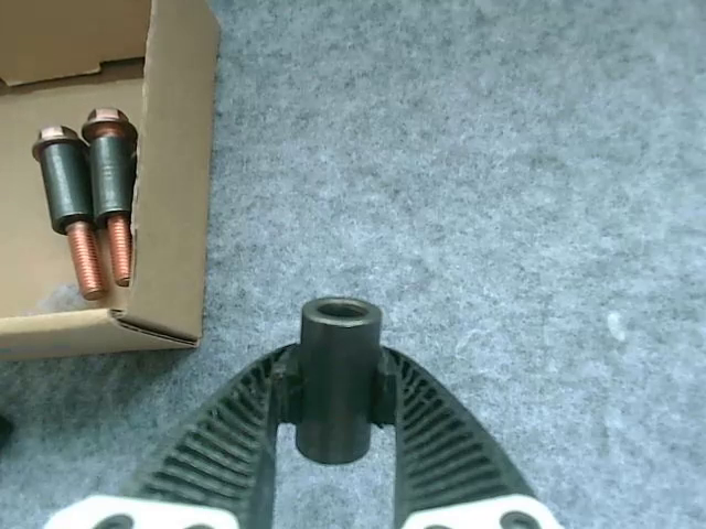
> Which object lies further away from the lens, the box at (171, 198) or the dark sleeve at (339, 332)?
the box
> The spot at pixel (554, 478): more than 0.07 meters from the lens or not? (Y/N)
Y
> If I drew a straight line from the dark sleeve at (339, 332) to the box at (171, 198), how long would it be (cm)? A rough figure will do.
about 10 centimeters
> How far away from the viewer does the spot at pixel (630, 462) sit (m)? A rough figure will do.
about 0.15 meters
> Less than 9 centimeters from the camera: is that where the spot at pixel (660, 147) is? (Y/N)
N
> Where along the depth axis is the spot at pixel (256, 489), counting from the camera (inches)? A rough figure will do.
about 3 inches
